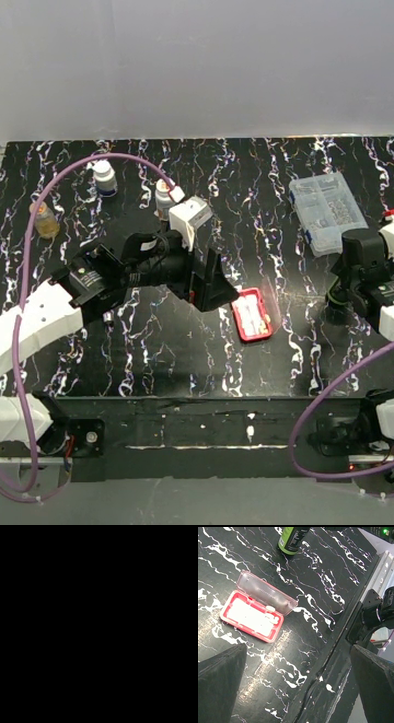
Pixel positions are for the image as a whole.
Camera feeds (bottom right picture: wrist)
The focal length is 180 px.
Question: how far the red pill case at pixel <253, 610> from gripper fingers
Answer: 23.7 centimetres.

